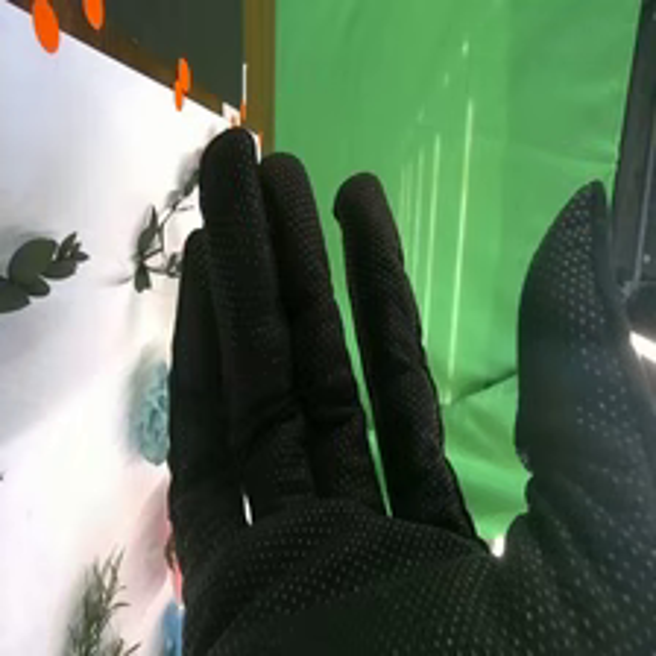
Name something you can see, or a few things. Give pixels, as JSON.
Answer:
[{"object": "pale blue flower", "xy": [150, 411]}, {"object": "feathery green sprig", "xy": [101, 607]}]

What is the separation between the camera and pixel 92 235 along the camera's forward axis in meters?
0.19

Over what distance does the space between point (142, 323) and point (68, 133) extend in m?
0.09

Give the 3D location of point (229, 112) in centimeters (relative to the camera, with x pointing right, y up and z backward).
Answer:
(-10.8, 12.8, -35.2)

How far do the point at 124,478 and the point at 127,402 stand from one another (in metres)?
0.03

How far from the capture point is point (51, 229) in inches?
6.68

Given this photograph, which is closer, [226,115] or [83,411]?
[83,411]

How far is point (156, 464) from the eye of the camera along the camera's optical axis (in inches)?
10.13

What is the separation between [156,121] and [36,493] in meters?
0.15

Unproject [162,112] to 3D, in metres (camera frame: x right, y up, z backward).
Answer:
(-0.127, 0.090, -0.248)

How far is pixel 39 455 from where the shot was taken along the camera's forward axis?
168 mm

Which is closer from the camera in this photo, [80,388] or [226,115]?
[80,388]

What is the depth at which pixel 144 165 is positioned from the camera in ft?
0.77

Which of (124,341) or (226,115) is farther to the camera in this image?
(226,115)

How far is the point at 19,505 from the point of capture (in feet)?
0.52

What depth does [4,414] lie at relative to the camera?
0.15m

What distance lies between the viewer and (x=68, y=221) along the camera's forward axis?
0.587ft

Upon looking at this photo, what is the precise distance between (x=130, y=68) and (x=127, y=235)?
0.200 ft
